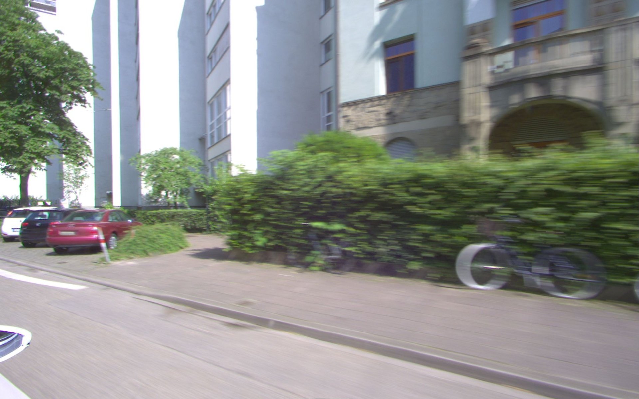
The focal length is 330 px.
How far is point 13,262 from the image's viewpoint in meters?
9.23

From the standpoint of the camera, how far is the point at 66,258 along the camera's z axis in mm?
9664

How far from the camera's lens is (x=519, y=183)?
16.5 ft

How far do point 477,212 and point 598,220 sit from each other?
5.11ft

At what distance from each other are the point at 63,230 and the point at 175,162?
369 inches

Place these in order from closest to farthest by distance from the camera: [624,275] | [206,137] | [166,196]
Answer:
[624,275] < [166,196] < [206,137]

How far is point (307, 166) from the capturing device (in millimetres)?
7262

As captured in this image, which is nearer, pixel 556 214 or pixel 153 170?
pixel 556 214

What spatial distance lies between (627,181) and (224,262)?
302 inches

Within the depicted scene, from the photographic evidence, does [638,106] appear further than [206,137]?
No

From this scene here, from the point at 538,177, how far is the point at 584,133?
230 inches

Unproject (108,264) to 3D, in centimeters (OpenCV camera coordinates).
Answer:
(-532, 144, 824)

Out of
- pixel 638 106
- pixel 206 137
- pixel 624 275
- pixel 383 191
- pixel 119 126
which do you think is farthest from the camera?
pixel 119 126

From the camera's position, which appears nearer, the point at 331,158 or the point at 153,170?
the point at 331,158

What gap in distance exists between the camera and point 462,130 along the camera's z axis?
36.2 feet

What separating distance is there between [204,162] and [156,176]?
14.0 ft

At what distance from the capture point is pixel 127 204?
25.6 metres

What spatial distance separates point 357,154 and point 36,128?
61.3ft

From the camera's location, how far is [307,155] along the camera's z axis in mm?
8387

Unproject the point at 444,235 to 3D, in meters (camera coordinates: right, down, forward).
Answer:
(2.15, 0.50, 5.64)

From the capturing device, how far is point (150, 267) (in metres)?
7.87

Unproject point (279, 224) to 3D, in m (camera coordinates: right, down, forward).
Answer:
(-0.95, 0.43, 7.66)

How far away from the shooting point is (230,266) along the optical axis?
7.68 meters
